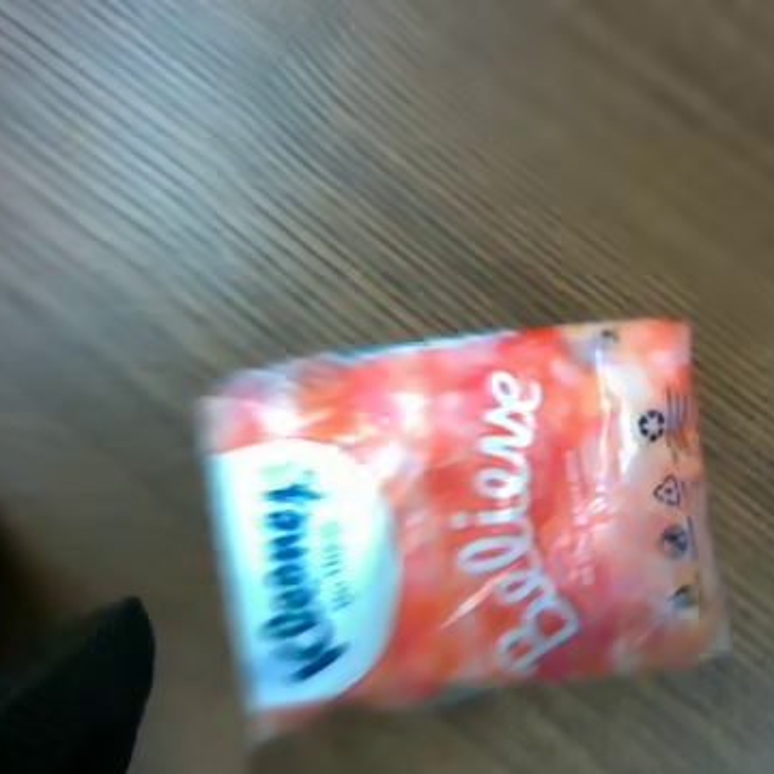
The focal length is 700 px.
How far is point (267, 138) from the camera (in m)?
0.131
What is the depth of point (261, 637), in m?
0.095
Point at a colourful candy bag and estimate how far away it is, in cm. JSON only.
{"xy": [456, 480], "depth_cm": 9.8}
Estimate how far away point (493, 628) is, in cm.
9.7
